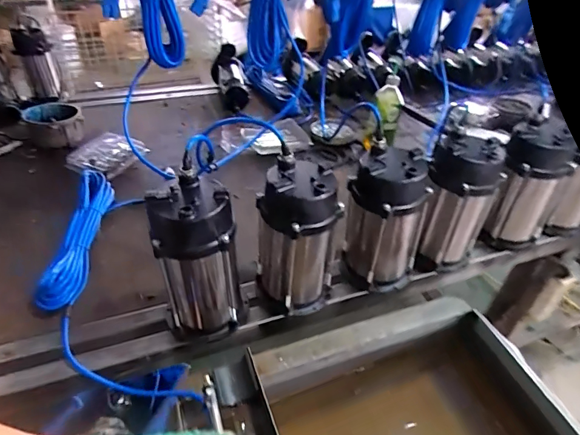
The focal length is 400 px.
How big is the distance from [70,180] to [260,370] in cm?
71.2

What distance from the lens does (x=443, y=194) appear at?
74.0cm

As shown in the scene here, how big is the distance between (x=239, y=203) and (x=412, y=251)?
0.447m

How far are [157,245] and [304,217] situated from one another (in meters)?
0.212

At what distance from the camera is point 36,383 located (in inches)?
23.94

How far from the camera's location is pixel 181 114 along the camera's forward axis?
124.6 cm

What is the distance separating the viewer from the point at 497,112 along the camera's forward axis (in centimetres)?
128.6

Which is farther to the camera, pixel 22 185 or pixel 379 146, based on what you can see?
pixel 22 185

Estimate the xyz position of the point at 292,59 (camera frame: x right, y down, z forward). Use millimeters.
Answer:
(10, -565, 1437)

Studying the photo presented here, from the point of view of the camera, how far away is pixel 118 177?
104.9cm

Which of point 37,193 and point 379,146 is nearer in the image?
point 379,146

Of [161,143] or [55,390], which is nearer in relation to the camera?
[55,390]

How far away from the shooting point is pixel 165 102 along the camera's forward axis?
1.386m

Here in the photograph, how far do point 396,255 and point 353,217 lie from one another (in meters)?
0.105

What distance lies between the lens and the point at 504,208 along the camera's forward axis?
2.719 ft

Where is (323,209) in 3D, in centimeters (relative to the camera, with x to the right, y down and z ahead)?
(4.9, -1.2, 59.7)

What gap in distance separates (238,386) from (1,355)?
385mm

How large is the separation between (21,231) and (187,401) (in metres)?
0.567

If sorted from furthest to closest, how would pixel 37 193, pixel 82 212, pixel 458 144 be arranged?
1. pixel 37 193
2. pixel 82 212
3. pixel 458 144

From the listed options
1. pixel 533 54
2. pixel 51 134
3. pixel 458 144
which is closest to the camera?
pixel 458 144

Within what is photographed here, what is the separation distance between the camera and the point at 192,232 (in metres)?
0.545

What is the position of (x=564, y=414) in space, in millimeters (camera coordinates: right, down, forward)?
(457, 328, 667)

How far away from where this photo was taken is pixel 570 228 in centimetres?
88.0
